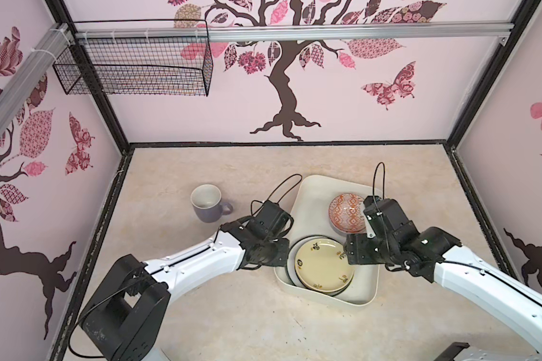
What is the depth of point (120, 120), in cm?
118.3
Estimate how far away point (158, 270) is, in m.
0.484
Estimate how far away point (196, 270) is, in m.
0.522
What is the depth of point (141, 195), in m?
1.104
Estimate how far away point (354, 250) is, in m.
0.754
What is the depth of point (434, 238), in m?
0.584
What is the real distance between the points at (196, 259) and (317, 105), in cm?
78.8
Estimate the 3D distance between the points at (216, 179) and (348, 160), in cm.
45.7
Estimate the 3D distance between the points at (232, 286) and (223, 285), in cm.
2.3
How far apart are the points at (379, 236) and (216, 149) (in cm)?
72.8
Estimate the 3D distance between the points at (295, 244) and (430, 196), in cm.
47.4
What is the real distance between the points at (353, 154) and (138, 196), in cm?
72.8
